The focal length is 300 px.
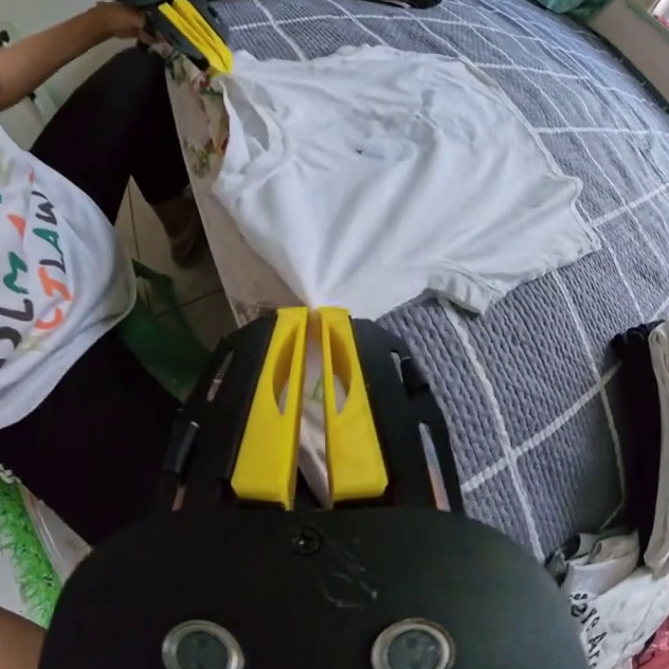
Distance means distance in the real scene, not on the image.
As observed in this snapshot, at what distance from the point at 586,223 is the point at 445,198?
8.96 inches

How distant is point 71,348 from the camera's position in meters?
0.234

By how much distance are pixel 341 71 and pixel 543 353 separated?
404 millimetres

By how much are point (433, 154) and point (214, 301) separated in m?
0.565

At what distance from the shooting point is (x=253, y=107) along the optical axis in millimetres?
247

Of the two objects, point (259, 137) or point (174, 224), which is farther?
point (174, 224)

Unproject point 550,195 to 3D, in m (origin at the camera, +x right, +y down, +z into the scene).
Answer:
(0.277, -0.170, 0.291)

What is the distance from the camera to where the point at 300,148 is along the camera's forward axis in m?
0.251

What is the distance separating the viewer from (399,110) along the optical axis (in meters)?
0.283

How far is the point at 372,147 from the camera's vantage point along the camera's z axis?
265 millimetres

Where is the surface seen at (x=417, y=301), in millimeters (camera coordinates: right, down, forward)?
(69, -27, 238)

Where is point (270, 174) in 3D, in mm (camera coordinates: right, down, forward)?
(-56, -140, 233)

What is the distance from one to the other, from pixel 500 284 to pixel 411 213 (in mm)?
107

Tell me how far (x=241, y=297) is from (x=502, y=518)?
0.299 m

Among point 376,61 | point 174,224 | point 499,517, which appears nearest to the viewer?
point 499,517

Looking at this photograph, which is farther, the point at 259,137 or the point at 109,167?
the point at 109,167

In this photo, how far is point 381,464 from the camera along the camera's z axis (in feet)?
0.217

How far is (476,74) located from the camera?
12.95 inches

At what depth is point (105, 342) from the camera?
283mm

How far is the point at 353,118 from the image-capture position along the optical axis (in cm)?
27.1

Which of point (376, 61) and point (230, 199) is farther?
point (376, 61)

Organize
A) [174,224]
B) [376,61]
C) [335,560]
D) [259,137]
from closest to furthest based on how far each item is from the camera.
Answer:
[335,560] → [259,137] → [376,61] → [174,224]

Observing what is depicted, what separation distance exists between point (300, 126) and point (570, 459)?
435 mm
